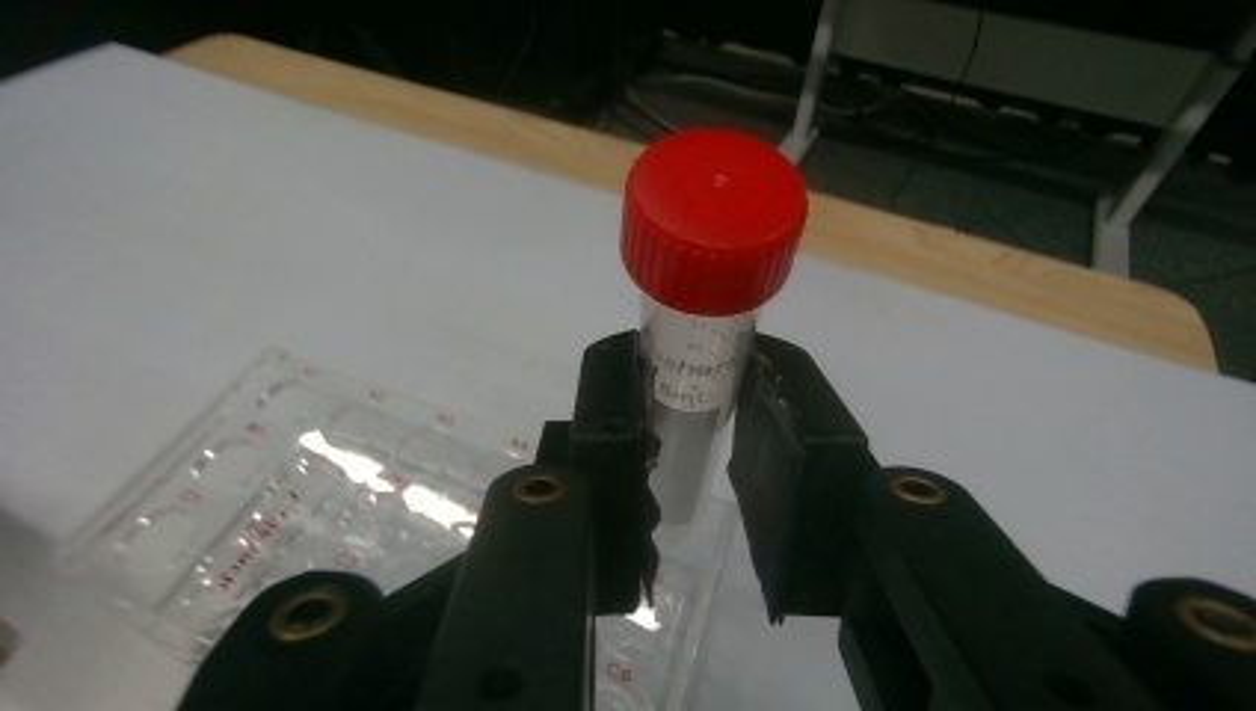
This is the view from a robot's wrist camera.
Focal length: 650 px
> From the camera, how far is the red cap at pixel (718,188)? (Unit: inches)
2.3
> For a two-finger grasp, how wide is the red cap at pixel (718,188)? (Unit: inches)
0.6
